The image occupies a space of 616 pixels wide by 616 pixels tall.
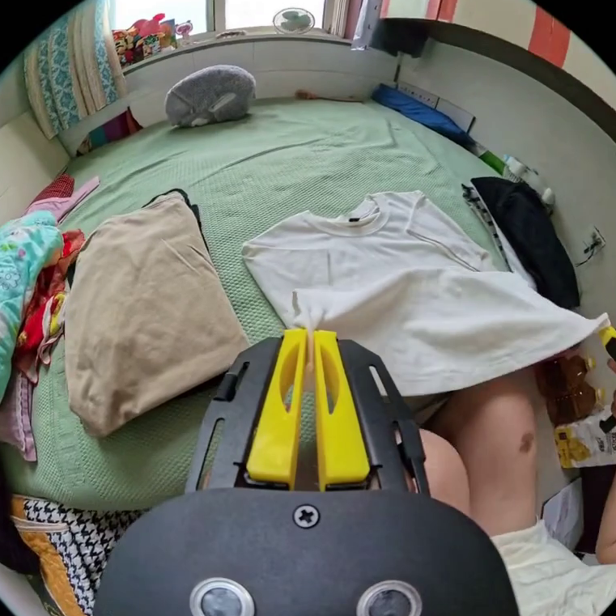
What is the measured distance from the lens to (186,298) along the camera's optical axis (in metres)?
0.311

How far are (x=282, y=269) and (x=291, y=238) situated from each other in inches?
3.09

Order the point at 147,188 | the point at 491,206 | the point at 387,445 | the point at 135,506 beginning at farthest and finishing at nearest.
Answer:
1. the point at 147,188
2. the point at 491,206
3. the point at 135,506
4. the point at 387,445

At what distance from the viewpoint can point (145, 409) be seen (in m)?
0.237

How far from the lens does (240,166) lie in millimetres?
586

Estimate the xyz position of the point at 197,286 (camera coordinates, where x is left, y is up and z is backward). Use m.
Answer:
(0.166, 0.036, -0.324)

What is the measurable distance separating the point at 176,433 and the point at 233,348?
0.524ft

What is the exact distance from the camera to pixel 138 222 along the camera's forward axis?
13.70 inches

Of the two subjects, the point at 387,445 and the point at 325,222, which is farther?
the point at 325,222

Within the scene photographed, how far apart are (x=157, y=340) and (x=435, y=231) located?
59.5 cm

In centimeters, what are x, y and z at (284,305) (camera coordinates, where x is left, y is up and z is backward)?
(3.9, 0.5, -37.4)

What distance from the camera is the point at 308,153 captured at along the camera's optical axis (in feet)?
2.125

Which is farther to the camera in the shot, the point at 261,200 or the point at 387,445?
the point at 261,200

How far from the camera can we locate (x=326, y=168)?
0.587 m

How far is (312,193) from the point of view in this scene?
1.722 feet

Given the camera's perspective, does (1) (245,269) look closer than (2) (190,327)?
No

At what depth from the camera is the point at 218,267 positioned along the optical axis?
1.321 feet

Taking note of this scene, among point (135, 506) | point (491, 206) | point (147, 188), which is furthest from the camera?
point (147, 188)

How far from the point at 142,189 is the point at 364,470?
853 millimetres

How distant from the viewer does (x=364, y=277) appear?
1.353ft

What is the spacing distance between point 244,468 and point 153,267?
355 mm

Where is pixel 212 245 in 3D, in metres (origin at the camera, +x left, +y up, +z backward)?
(0.187, 0.127, -0.424)

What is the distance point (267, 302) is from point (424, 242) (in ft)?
1.188
